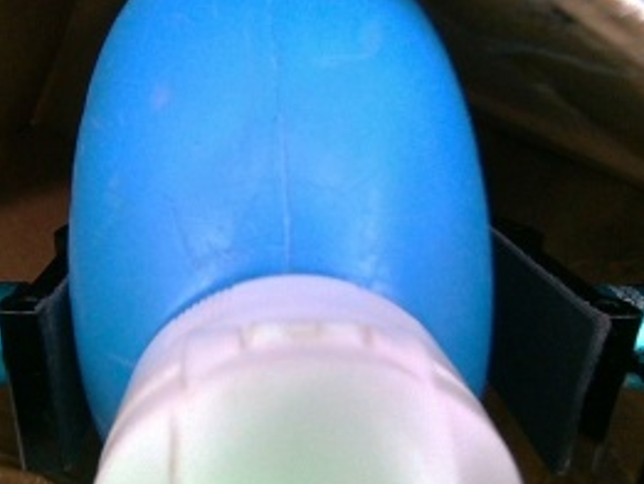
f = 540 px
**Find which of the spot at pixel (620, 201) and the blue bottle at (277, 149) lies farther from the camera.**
The spot at pixel (620, 201)

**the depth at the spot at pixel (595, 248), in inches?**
~5.3in

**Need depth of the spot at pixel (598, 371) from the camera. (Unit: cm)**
~8.2cm

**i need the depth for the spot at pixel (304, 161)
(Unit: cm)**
~6.7cm

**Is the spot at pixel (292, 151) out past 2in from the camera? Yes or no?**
Yes

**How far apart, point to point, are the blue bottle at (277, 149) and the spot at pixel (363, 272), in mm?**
~19mm

